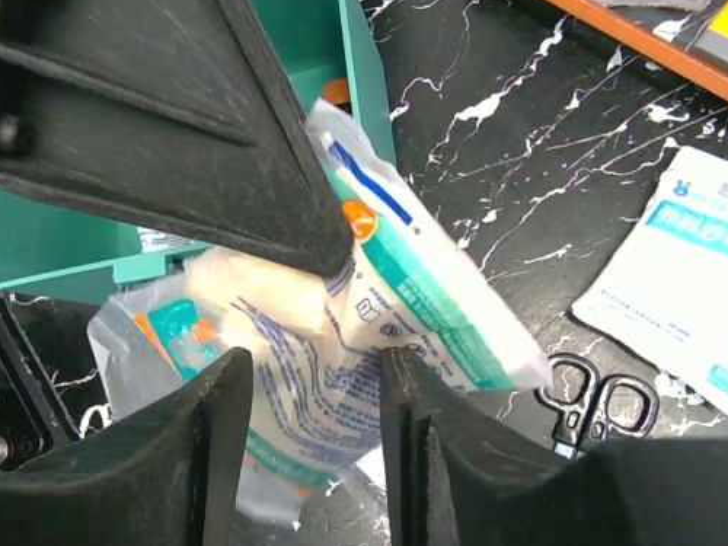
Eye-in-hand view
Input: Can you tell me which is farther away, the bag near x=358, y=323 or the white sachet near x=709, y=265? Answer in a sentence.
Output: Of the pair the bag near x=358, y=323 and the white sachet near x=709, y=265, the one farther out is the white sachet.
